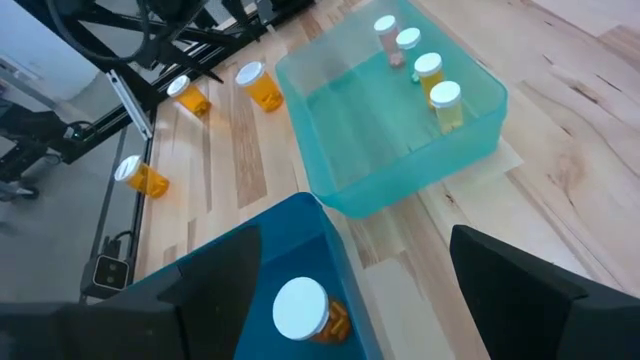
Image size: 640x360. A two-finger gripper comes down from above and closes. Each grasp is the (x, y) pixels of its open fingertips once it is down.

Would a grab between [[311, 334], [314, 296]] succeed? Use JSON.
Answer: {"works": false, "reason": "too_narrow"}

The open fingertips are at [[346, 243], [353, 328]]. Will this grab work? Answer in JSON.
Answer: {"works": false, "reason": "slips"}

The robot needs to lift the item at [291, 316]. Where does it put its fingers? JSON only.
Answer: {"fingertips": [[300, 357], [332, 276]]}

